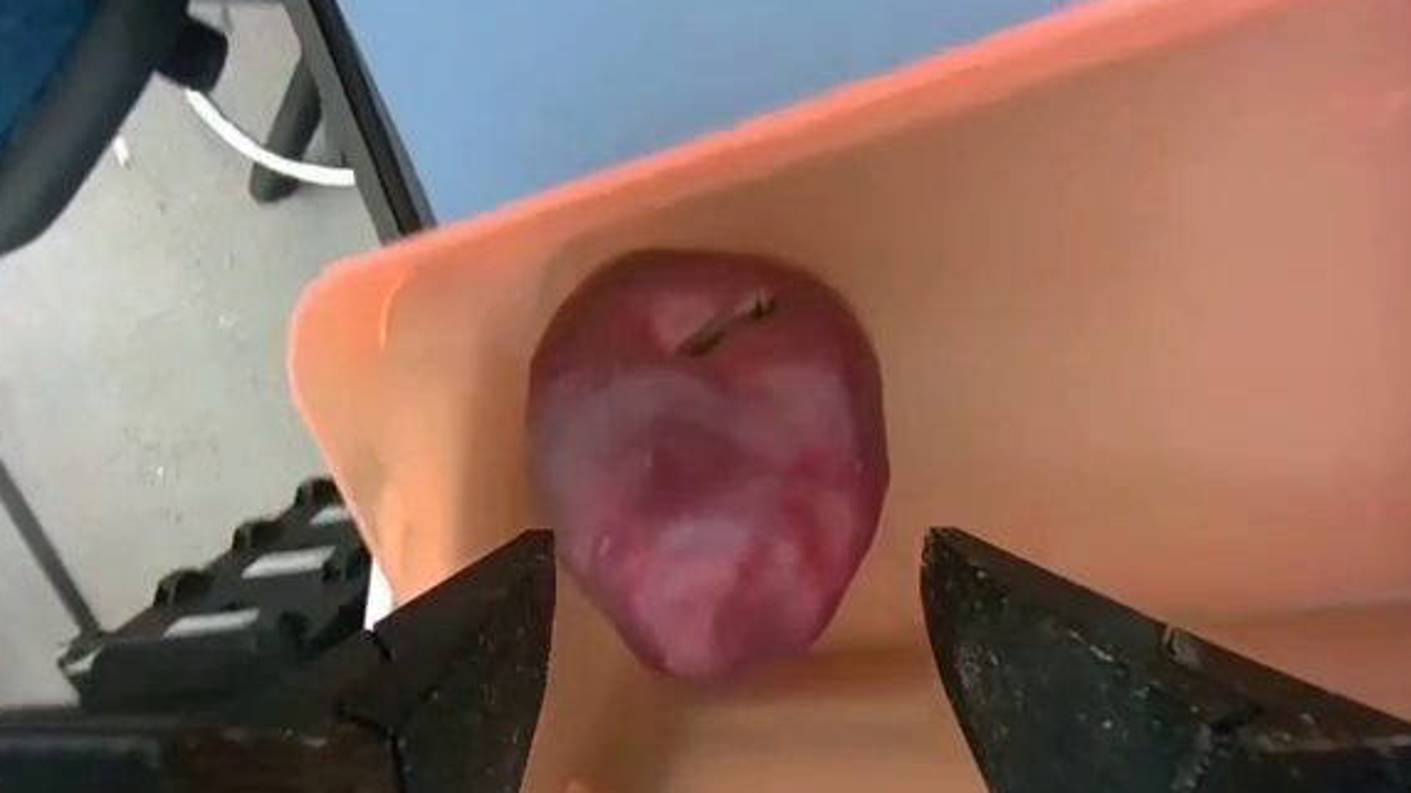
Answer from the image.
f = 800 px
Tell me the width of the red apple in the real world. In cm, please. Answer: 6.5
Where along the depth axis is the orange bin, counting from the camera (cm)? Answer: 14.7
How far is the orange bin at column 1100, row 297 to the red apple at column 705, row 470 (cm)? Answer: 8.1
